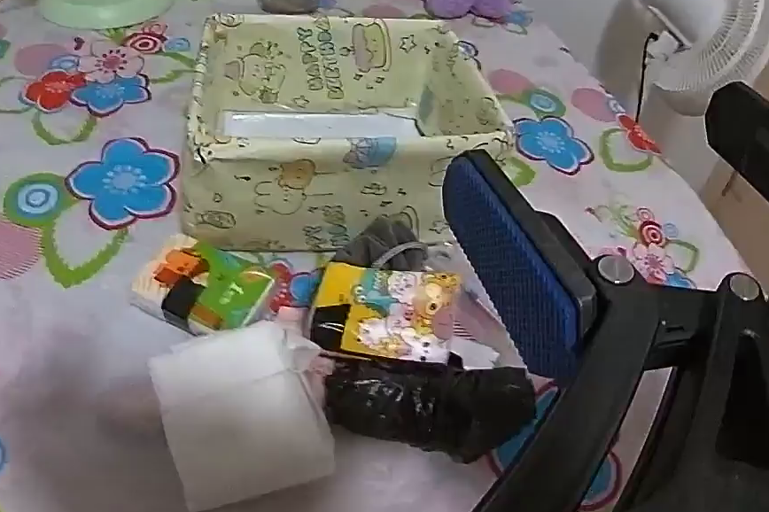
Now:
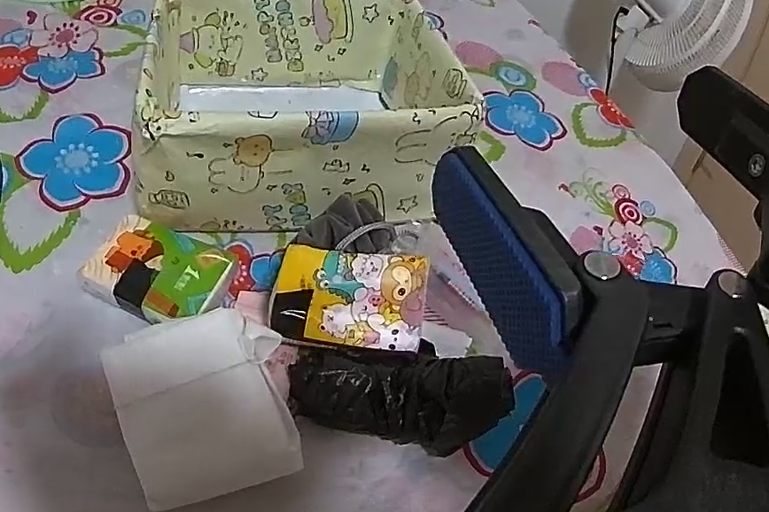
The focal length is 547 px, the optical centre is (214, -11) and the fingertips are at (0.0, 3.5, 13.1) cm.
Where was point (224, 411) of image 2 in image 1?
[263, 417]
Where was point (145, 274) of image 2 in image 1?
[192, 289]
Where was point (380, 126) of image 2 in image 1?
[416, 151]
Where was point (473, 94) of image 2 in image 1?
[504, 121]
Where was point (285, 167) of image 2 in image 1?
[326, 190]
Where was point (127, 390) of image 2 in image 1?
[172, 397]
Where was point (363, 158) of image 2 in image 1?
[399, 182]
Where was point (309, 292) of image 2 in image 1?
[347, 307]
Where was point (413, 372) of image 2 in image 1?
[442, 382]
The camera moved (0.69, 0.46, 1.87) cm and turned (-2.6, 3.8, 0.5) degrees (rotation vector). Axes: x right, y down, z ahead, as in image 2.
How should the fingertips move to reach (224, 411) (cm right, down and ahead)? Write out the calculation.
Same point in image 1: (263, 417)
Lens distortion: too large to triangulate
Estimated depth: about 18.3 cm
Right of the camera: about 0.4 cm
Down from the camera: about 18.1 cm
Offset = (right, down, depth) - fingertips = (0.4, 18.1, 18.3) - (0.0, 3.5, 13.1) = (0.4, 14.6, 5.2) cm
Would closing now pinch that exact spot? no
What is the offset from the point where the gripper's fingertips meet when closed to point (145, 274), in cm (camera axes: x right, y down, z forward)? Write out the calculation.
Same point in image 1: (192, 289)
Lens distortion: too large to triangulate
Estimated depth: about 25.6 cm
Right of the camera: about -3.6 cm
Down from the camera: about 14.9 cm
Offset = (right, down, depth) - fingertips = (-3.6, 14.9, 25.6) - (0.0, 3.5, 13.1) = (-3.6, 11.4, 12.5) cm
Would closing now pinch that exact spot? no
